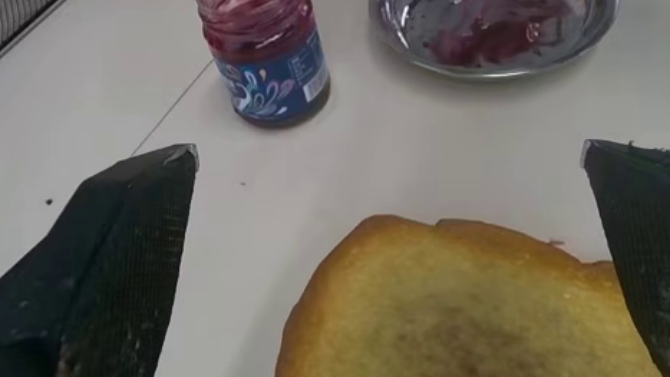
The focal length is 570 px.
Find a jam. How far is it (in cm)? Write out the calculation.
Location: (261, 33)
Edges: (216, 58), (316, 27)
Span in the image = √((316 − 216)² + (58 − 27)²) = 105 px
Actual span ≈ 5.3 cm
Depth = focal length × actual span / span in the image = 570 × 5.3 / 105 = 28.8 cm
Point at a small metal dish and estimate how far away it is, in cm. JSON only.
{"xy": [475, 5], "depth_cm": 35.8}
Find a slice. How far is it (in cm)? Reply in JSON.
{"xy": [452, 337], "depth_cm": 20.6}
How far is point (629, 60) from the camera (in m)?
0.311
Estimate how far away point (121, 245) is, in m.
0.069
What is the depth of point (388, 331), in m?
0.212
